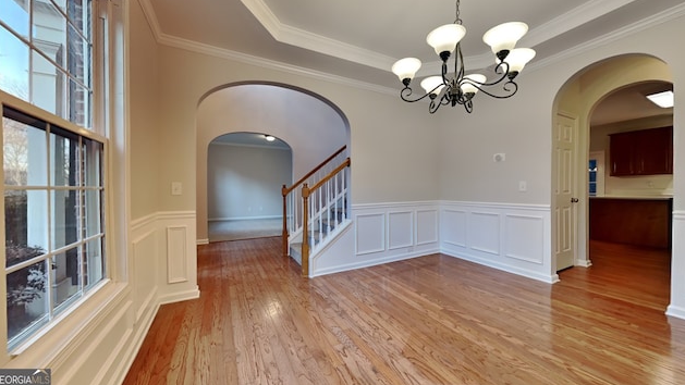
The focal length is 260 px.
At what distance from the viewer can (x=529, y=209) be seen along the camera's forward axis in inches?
127

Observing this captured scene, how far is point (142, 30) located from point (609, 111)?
756 centimetres

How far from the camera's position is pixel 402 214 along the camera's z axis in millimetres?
4000

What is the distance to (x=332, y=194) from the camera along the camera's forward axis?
13.9 ft

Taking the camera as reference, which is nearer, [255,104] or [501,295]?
[501,295]

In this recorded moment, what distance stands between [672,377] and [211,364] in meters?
2.71

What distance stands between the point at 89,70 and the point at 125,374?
1.75 metres

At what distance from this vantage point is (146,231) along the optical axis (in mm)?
2100

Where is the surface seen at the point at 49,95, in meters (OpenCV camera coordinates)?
(-1.28, -0.43, 1.14)

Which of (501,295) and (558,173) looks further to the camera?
(558,173)

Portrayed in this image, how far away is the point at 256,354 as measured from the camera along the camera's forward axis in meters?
1.76

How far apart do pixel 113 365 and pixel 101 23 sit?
195 centimetres

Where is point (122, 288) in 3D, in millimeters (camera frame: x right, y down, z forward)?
(-1317, 577, 1571)

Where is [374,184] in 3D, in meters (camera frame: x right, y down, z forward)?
(0.45, -0.12, 3.75)

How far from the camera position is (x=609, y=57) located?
2.56 m

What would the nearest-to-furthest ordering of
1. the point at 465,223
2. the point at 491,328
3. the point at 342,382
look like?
the point at 342,382, the point at 491,328, the point at 465,223

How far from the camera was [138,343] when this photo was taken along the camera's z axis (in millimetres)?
1812

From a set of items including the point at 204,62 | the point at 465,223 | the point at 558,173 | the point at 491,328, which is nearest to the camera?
the point at 491,328

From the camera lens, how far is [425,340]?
6.24ft

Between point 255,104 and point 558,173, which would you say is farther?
point 255,104

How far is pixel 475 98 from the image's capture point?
12.5ft

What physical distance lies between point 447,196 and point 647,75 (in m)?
2.59

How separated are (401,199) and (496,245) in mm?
1402
